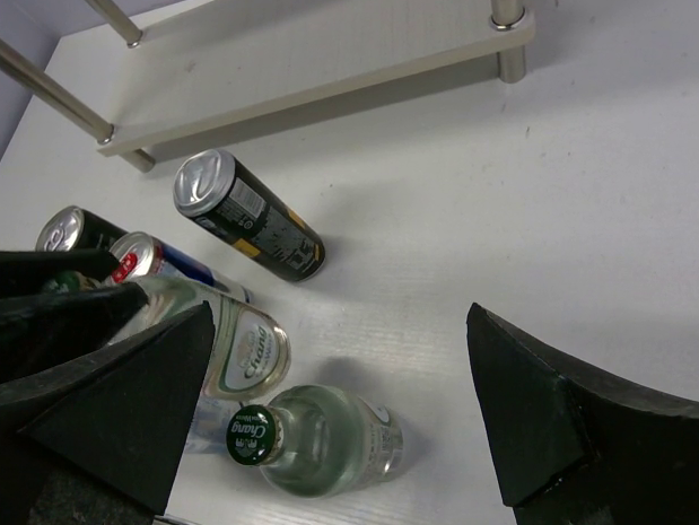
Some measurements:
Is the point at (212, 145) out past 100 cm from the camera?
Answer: no
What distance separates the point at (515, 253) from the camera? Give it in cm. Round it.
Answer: 36 cm
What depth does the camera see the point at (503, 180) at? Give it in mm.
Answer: 387 mm
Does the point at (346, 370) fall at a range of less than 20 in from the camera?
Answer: yes
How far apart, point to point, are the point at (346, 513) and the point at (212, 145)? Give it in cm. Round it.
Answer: 43 cm
